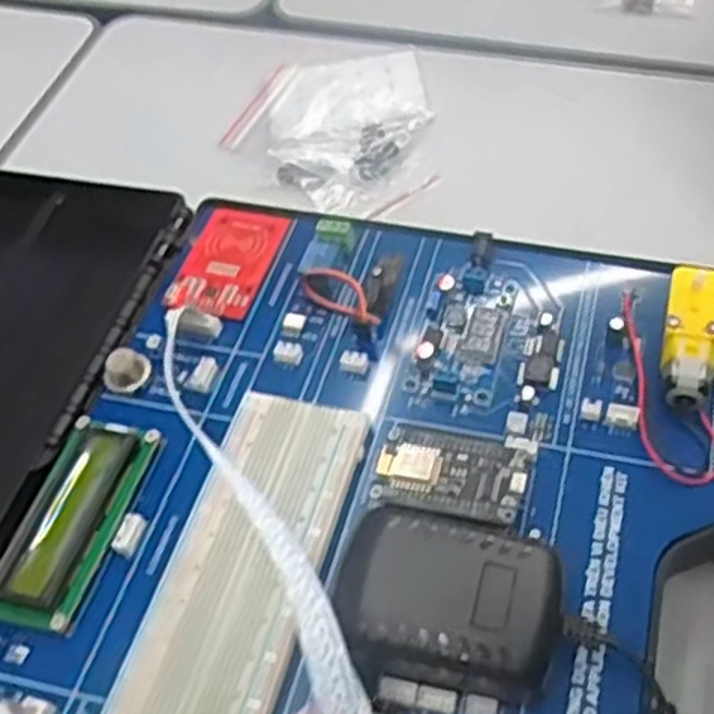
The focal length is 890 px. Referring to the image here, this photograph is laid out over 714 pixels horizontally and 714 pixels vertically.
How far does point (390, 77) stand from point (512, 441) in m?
0.276

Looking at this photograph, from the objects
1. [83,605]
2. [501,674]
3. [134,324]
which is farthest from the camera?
[134,324]

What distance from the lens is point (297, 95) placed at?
54.5cm

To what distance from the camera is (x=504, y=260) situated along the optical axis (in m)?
0.418

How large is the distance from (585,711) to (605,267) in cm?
18.8

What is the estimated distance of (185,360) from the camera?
0.423 m

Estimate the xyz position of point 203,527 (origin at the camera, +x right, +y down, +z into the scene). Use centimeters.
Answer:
(-5.5, 6.2, 36.2)

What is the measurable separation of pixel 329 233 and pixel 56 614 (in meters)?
0.191

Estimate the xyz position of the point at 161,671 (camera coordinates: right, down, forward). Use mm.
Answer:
(-65, 107, 342)

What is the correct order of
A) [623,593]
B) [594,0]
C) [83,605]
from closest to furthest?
[623,593] < [83,605] < [594,0]

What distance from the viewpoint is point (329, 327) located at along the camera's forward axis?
42.1cm

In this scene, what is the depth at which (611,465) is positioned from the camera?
0.360 meters

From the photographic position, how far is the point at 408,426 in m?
0.382

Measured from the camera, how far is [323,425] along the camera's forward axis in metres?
0.384

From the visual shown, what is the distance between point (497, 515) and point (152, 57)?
406 mm

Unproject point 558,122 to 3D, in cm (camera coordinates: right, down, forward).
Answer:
(12.0, -14.0, 51.0)

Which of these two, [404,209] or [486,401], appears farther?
[404,209]

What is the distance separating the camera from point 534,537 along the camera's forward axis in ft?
1.139

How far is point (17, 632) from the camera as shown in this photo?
1.200ft

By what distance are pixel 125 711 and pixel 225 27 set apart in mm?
434

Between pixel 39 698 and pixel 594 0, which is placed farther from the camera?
pixel 594 0

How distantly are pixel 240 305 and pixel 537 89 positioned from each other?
236 mm

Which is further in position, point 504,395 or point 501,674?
point 504,395
